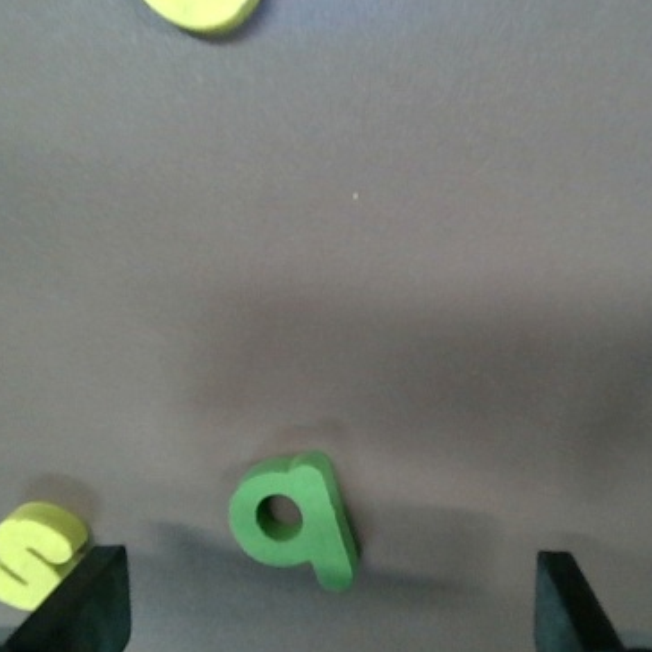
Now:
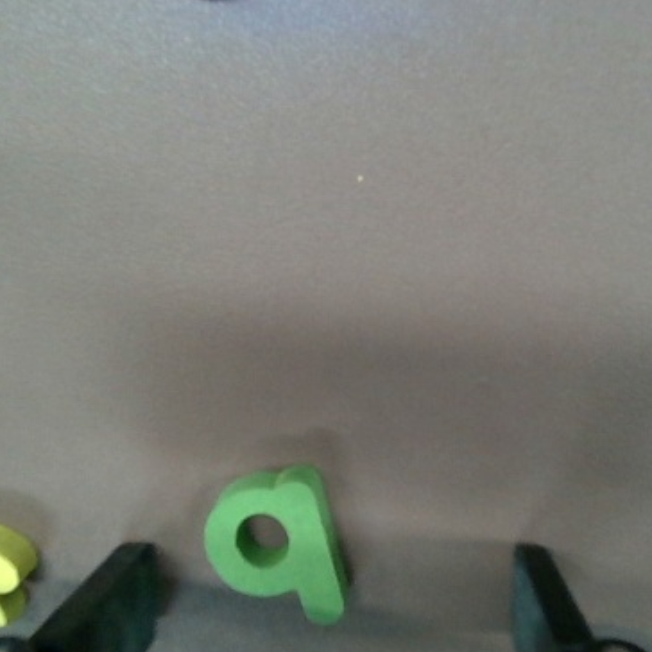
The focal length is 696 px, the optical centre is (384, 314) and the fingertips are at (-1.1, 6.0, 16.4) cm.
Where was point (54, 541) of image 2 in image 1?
[101, 519]
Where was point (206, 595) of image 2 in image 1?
[234, 565]
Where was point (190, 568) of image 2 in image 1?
[219, 542]
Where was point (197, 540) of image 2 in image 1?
[224, 516]
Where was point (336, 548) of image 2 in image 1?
[345, 524]
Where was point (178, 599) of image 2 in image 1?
[209, 568]
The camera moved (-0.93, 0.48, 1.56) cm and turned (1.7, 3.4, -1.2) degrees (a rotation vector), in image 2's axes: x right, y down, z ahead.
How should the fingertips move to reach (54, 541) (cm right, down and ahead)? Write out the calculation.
Match in image 1: (101, 519)
Lens distortion: small, but the point shifts too little to triangulate reliably
Depth by eye ≈ 14.4 cm
Right of the camera = (x − centre x) × depth ÷ focal length = (54 − 384) × 14.4 ÷ 696 = -6.8 cm
Down from the camera = (y − centre y) × depth ÷ focal length = (541 − 314) × 14.4 ÷ 696 = 4.7 cm
From the fingertips = (right, down, depth) − fingertips = (-6.8, 4.7, 14.4) − (-1.1, 6.0, 16.4) = (-5.7, -1.3, -2.0) cm
Would the fingertips close on that exact spot? no
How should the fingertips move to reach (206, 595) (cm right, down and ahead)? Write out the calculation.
Match in image 1: (234, 565)
Lens distortion: small
Without the rotation = (234, 565) rotated by (-1.7, -3.4, 1.2) degrees = (183, 589)
Shift in x = 183 − 206 = -23 px
Pixels from centre = 183 − 384 = -201 px
Depth = (focal length × move right − pixels from centre × move ahead) ÷ shift = (696 × (-0.93) − (-201) × 1.56) ÷ (-23) = (-647.28 − (-313.56)) ÷ (-23) = -333.72 ÷ (-23) = 14.5 cm
Right of the camera = (x − centre x) × depth ÷ focal length = (206 − 384) × 14.5 ÷ 696 = -3.7 cm
Down from the camera = (y − centre y) × depth ÷ focal length = (595 − 314) × 14.5 ÷ 696 = 5.9 cm
From the fingertips = (right, down, depth) − fingertips = (-3.7, 5.9, 14.5) − (-1.1, 6.0, 16.4) = (-2.6, -0.1, -1.9) cm
Would the fingertips close on that exact spot? maybe
